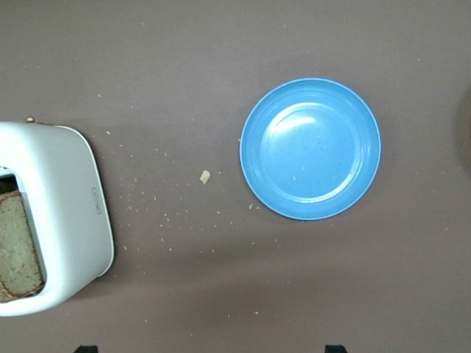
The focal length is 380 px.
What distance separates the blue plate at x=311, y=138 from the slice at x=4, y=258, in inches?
Close to 16.1 inches.

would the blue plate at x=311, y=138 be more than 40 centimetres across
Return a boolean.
False

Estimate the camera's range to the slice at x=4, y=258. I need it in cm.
37.9 centimetres.

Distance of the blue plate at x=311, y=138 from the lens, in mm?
Close to 551 millimetres.

